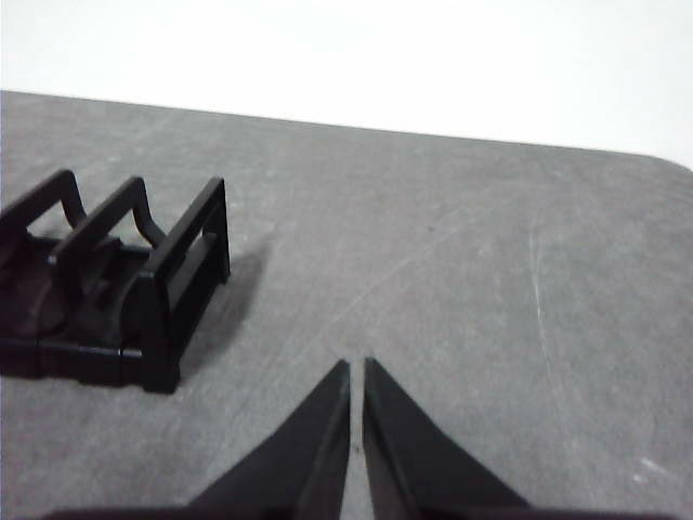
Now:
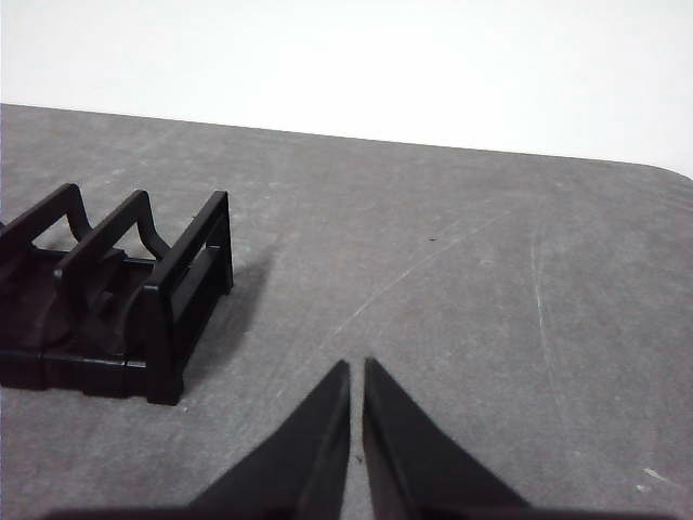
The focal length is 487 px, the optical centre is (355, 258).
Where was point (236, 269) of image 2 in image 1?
[233, 258]
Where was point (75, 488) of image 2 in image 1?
[71, 477]
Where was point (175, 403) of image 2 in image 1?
[172, 392]
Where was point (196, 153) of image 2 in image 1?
[193, 140]
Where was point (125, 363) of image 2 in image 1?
[121, 352]
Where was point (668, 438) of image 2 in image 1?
[665, 428]
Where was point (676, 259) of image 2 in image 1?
[674, 250]
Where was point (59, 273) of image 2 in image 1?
[53, 260]
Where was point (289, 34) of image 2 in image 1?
[287, 19]
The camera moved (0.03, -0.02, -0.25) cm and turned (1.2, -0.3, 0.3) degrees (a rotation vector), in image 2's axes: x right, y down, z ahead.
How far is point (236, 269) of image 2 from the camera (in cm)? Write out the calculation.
Same point in image 1: (233, 258)
Lens distortion: small
Without the rotation = (233, 258) rotated by (-1.2, 0.3, -0.3) degrees = (236, 269)
Disparity in x = 236 - 236 = 0 px, too small to triangulate
Depth by eye: about 39.2 cm
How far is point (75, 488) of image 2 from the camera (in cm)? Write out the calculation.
Same point in image 1: (71, 477)
Lens distortion: small
Without the rotation = (71, 477) rotated by (-1.2, 0.3, -0.3) degrees = (73, 490)
Disparity in x = 73 - 75 = -2 px, too small to triangulate
Depth by eye: about 22.5 cm
